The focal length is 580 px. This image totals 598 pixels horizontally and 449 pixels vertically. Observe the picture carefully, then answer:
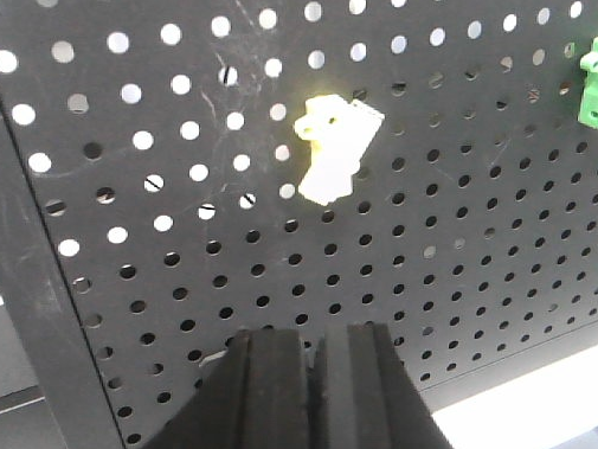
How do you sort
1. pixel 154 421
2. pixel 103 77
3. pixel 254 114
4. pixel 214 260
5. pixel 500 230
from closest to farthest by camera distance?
pixel 103 77 < pixel 254 114 < pixel 214 260 < pixel 154 421 < pixel 500 230

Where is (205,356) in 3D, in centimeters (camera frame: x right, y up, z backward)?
(-3.8, -5.4, -24.2)

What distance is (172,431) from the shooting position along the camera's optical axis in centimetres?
7.7

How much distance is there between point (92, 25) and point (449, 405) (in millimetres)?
258

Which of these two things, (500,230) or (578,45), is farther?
(500,230)

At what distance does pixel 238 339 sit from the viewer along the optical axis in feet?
0.343

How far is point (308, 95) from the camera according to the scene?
206 millimetres

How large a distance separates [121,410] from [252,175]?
112 millimetres

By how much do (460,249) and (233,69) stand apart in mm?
135

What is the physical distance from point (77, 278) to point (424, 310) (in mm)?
156

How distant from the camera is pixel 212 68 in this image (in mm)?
191

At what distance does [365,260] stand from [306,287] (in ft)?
0.092

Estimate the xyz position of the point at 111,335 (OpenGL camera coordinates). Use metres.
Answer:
(-0.070, -0.042, -0.221)

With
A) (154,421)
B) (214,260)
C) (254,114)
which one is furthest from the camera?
(154,421)

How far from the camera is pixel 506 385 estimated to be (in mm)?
329

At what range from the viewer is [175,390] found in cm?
24.5

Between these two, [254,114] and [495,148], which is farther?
[495,148]

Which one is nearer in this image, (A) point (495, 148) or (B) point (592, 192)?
(A) point (495, 148)

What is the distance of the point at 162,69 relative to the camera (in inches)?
7.29

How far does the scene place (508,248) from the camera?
27.8cm

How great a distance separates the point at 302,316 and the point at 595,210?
15.6 centimetres

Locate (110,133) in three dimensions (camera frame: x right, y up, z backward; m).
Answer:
(-0.060, 0.029, -0.188)

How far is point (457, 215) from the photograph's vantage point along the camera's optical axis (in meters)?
0.260
